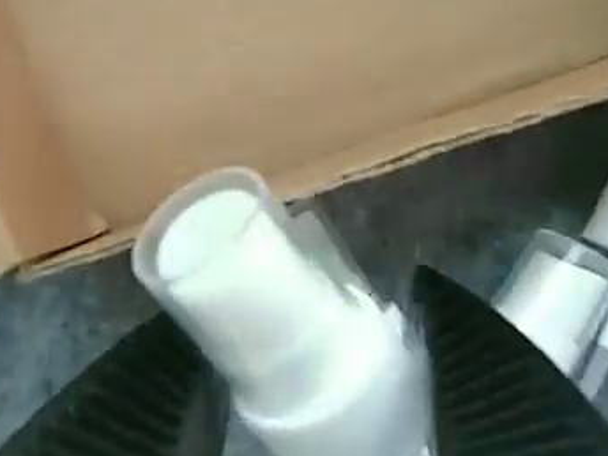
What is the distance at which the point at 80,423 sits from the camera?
0.321ft

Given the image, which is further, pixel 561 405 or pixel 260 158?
pixel 260 158

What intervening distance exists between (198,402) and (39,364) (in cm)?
5.2

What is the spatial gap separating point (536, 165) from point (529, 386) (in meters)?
0.063

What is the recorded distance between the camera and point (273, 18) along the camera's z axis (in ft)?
0.474

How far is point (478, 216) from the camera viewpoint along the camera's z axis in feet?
0.503

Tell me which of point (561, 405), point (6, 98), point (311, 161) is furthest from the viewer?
point (311, 161)

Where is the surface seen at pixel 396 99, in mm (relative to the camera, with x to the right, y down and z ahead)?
(17, -24, 148)

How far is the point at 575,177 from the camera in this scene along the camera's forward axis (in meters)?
0.155

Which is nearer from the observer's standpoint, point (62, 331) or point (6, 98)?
point (6, 98)

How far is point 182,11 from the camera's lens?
14.3 cm

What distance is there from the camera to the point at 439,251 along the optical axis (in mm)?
153

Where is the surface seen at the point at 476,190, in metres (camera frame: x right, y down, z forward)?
(0.033, -0.007, 0.153)

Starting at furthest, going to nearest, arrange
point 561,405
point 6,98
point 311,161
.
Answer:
1. point 311,161
2. point 6,98
3. point 561,405

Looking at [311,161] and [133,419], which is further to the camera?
[311,161]

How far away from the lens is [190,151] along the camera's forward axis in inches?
5.71

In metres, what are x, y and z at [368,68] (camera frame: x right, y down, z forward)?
(0.012, -0.030, 0.147)

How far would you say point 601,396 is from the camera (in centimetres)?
15.8

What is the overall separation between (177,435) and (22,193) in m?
0.043

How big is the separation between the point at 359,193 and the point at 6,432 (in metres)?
0.078

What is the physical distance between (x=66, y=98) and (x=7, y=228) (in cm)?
4.4

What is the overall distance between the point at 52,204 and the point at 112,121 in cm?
2.3

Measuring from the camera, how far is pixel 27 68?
141 mm
